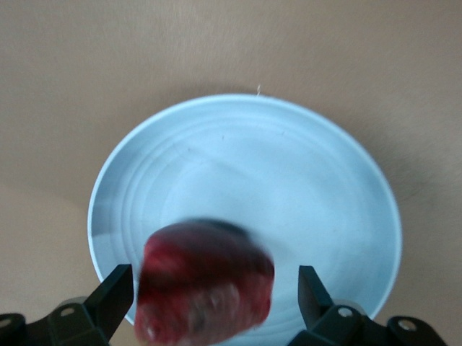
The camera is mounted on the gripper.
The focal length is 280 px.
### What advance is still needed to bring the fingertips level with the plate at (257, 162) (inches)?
0.9

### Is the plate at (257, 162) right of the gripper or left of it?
right

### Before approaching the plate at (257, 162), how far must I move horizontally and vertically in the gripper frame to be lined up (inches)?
1.0 to the right / 2.7 up

